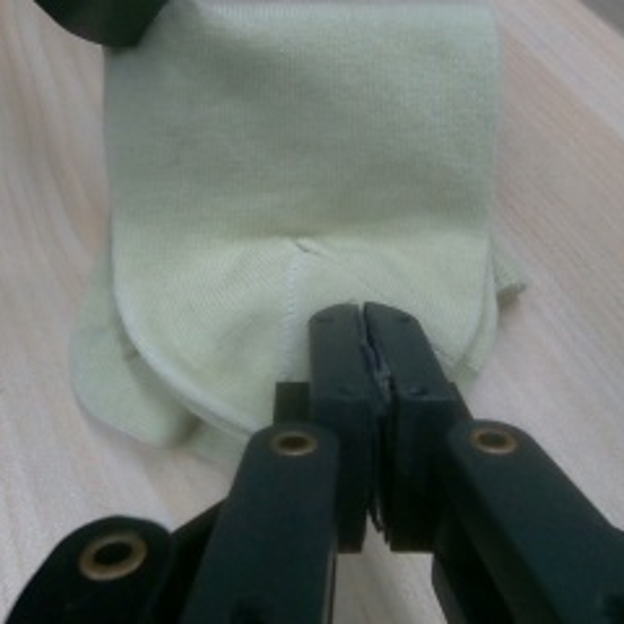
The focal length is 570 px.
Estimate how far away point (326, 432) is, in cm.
6.6
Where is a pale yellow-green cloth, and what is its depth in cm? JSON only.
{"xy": [300, 113], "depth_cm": 9.2}
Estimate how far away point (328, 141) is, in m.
0.094
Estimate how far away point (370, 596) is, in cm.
10.8
